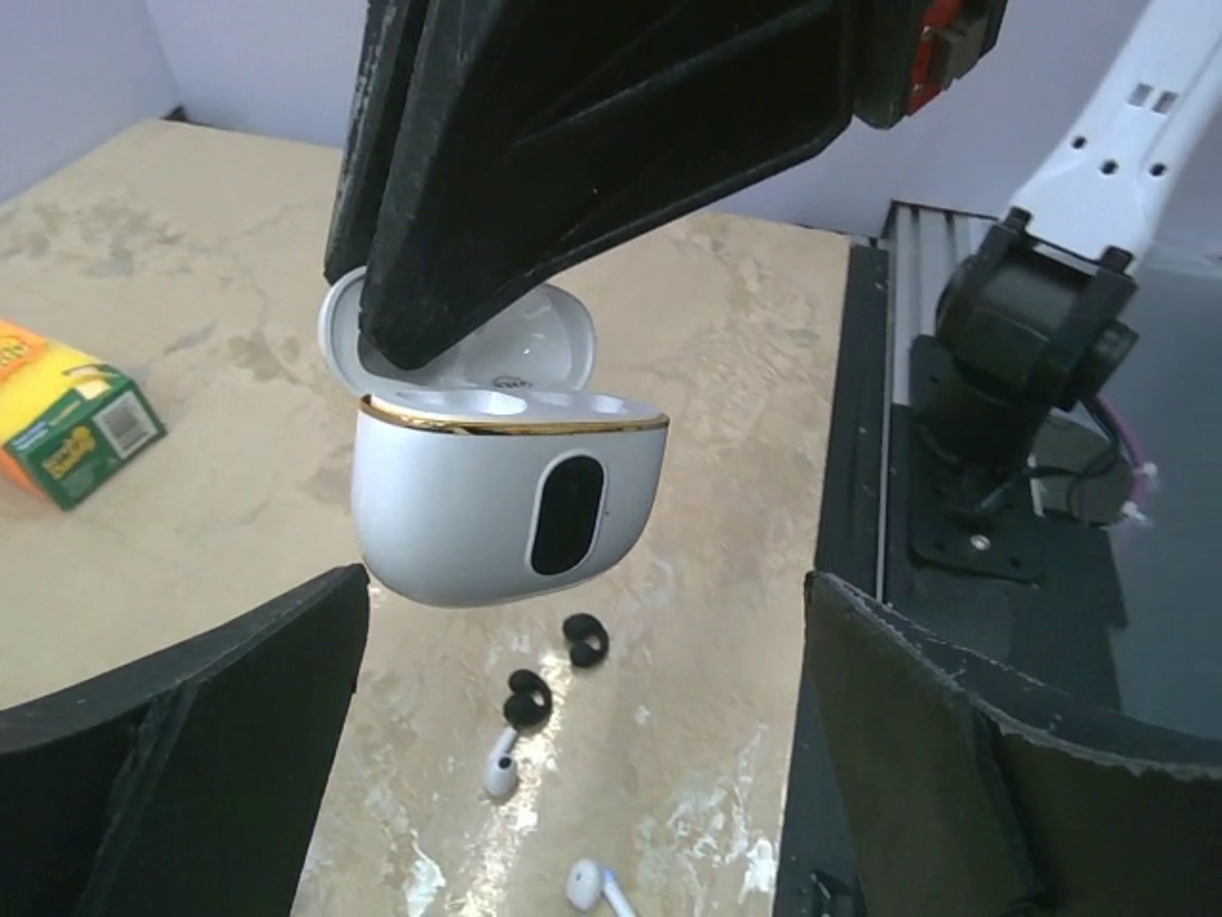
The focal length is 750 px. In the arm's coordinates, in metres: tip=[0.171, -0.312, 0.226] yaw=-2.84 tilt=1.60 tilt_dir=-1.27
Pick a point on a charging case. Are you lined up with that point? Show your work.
Charging case: pixel (506, 478)
Going straight down, the gripper lands at: (582, 587)
Gap right in the image: about -0.008 m
Gap up in the image: about -0.016 m, after correcting for the viewing angle (in raw pixels, the point is above the landing spot)
Image right, in the arm's axes = (cos(yaw), sin(yaw)) = (cos(-2.84), sin(-2.84)) = (-0.955, -0.297)
Image up, in the arm's axes = (-sin(yaw), cos(yaw)) = (0.297, -0.955)
Move = gap right * image right + gap up * image up = -0.008 * (-0.955, -0.297) + (-0.016) * (0.297, -0.955) = (0.003, 0.018) m
Goal = tip + move = (0.171, -0.312) + (0.003, 0.018) = (0.174, -0.294) m
Length of the move = sqrt(0.003^2 + 0.018^2) = 0.018 m
Lined up (within 0.02 m)? 0.018 < 0.02, so yes
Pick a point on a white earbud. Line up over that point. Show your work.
White earbud: pixel (503, 768)
Going straight down, the gripper lands at: (582, 587)
Gap right in the image: about -0.043 m
Gap up in the image: about 0.044 m, after correcting for the viewing angle (in raw pixels, the point is below the landing spot)
Image right, in the arm's axes = (cos(yaw), sin(yaw)) = (cos(-2.84), sin(-2.84)) = (-0.955, -0.297)
Image up, in the arm's axes = (-sin(yaw), cos(yaw)) = (0.297, -0.955)
Move = gap right * image right + gap up * image up = -0.043 * (-0.955, -0.297) + 0.044 * (0.297, -0.955) = (0.054, -0.029) m
Goal = tip + move = (0.171, -0.312) + (0.054, -0.029) = (0.225, -0.341) m
Length of the move = sqrt(0.054^2 + (-0.029)^2) = 0.061 m
Already lined up (within 0.02 m)? 0.061 >= 0.02, so no
